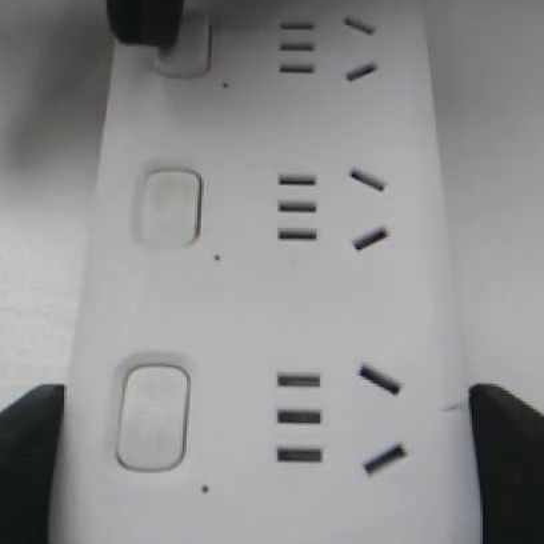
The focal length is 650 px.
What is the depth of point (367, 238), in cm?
12.7
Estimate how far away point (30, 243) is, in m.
0.160
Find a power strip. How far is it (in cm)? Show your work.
Pixel: (242, 315)
Opposite edges: (79, 312), (455, 312)
Apparent size = 455 - 79 = 376 px
Physical size ≈ 6.9 cm
Depth = focal length · physical size / apparent size = 650 · 6.9 / 376 = 11.9 cm
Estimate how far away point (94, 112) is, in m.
0.177
